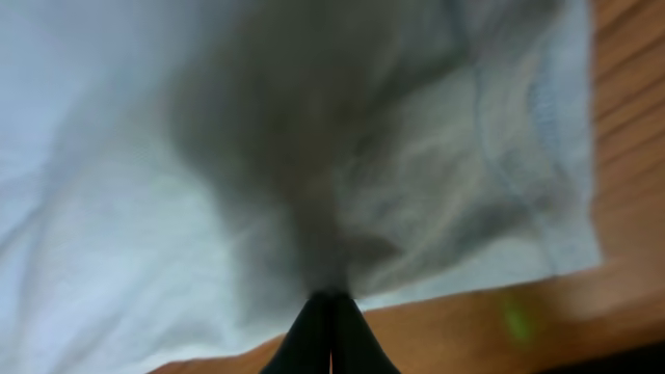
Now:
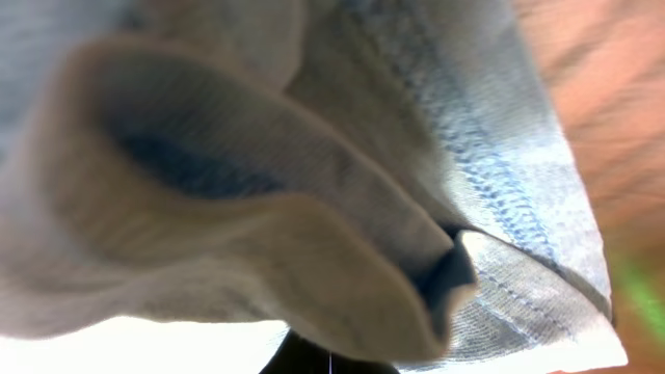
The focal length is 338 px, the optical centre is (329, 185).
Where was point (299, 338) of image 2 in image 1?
on the gripper
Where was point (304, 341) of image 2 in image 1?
on the gripper
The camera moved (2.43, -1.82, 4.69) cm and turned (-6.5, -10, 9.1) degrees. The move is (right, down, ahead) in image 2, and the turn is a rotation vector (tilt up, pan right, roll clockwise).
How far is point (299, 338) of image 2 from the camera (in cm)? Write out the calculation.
Match in image 1: it moves with the camera, so can't triangulate
Depth by eye ~ 6.6 cm
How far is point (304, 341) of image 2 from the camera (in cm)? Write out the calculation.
Match in image 1: it moves with the camera, so can't triangulate
Depth by eye ~ 6.4 cm
